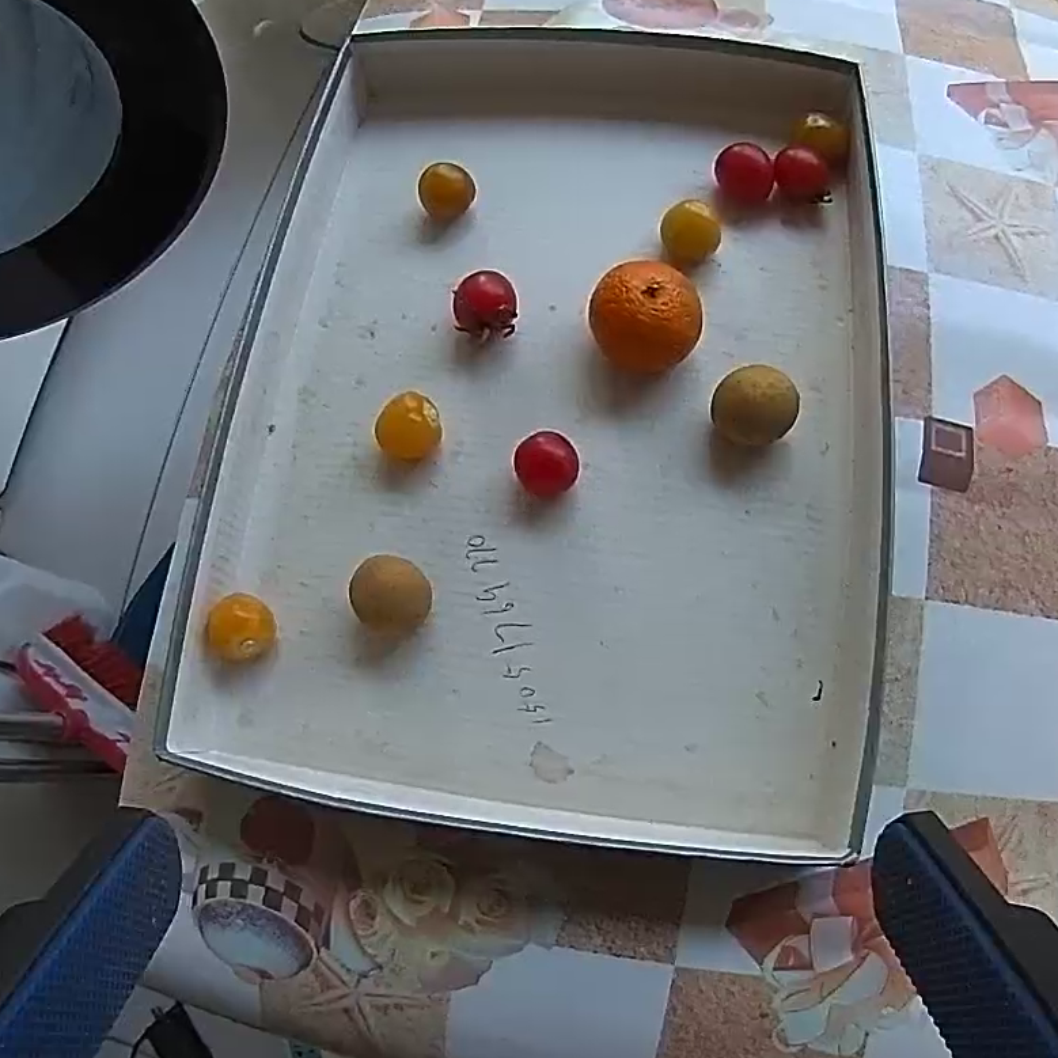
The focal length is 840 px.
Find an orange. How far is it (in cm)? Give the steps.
Pixel: (647, 310)
Opposite edges: (588, 317), (702, 317)
Span in the image = 702 − 588 = 114 px
Real span ≈ 3.6 cm
Distance from the camera = focal length × real span / span in the image = 840 × 3.6 / 114 = 26.5 cm
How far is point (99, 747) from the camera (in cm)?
60.1
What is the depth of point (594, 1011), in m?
0.234
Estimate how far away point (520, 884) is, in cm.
24.6
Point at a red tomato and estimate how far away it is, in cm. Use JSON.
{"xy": [744, 169], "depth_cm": 27.4}
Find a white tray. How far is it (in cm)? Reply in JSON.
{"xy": [647, 660], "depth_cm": 25.6}
